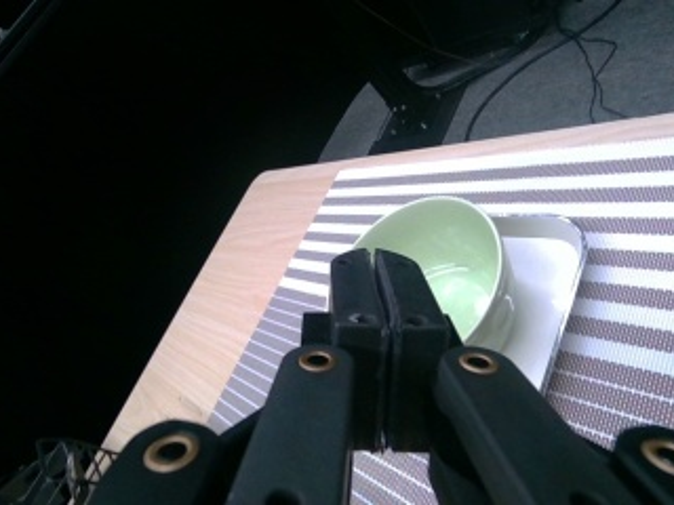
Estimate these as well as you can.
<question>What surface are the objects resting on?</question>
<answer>A striped placemat on a wooden table</answer>
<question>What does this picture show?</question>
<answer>A black robotic gripper is in front of a bowl with a pale green inside, which sits with a white tray on a striped mat covering part of a light wooden table.</answer>
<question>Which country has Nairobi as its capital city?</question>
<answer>Nairobi is the capital of Kenya.</answer>
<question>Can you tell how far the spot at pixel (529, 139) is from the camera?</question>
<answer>Around 361 millimeters.</answer>
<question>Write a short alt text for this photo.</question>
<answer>A black gripper reaches toward a bowl and tray on a tabletop.</answer>
